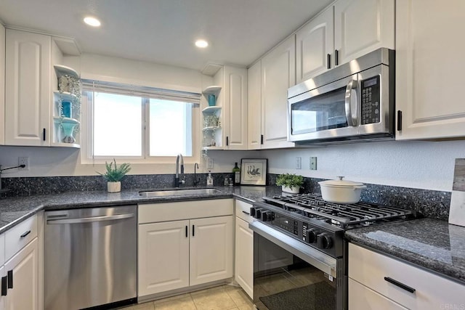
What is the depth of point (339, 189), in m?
1.525
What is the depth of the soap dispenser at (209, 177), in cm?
281.2
